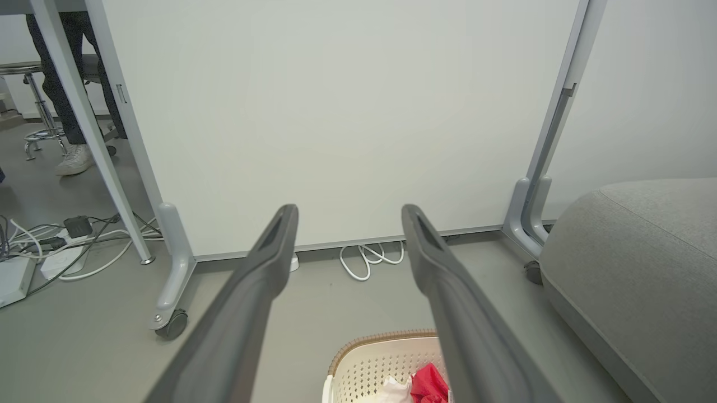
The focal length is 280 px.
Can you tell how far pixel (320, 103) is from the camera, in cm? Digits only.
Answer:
59.0
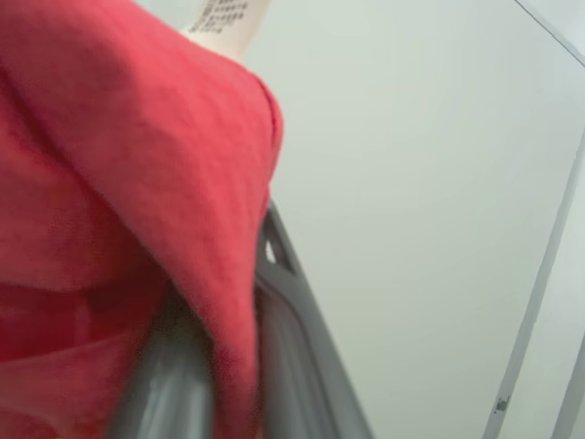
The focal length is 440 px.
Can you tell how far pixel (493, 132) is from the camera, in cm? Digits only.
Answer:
92.3
